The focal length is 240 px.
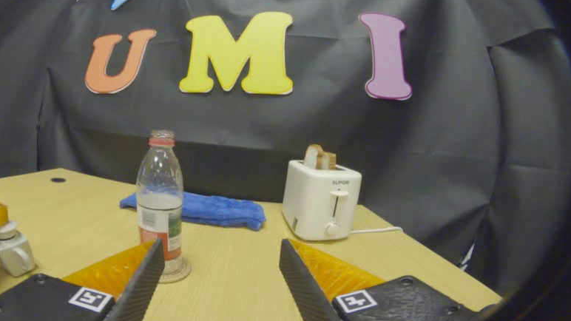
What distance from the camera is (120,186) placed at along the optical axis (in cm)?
65.8

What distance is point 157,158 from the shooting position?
26.0cm

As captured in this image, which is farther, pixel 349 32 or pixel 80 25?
pixel 80 25

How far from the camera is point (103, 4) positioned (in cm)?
72.5

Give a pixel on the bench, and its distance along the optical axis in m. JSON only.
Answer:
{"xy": [238, 318], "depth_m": 0.228}

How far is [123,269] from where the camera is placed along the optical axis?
8.8 centimetres

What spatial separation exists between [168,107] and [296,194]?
0.519 metres

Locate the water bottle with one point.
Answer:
(160, 203)

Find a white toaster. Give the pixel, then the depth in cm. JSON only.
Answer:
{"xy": [321, 201], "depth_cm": 45.9}

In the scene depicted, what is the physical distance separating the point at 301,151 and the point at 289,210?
0.201 metres

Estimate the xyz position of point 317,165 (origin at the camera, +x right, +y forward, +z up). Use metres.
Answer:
(0.075, 0.543, -0.013)

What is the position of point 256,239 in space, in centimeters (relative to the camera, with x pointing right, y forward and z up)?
(-5.3, 47.4, -18.8)

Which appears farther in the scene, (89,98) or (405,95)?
(89,98)

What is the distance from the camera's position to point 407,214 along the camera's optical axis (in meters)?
0.633

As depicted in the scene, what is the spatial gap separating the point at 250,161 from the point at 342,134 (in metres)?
0.284

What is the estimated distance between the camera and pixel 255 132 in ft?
2.229

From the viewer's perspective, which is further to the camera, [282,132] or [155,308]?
[282,132]

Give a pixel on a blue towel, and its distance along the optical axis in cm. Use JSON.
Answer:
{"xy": [201, 209], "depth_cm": 53.8}

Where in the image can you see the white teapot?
[10, 250]

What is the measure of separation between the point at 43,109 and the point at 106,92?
508 millimetres

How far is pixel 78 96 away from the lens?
0.698 meters

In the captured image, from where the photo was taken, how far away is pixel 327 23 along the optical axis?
652mm
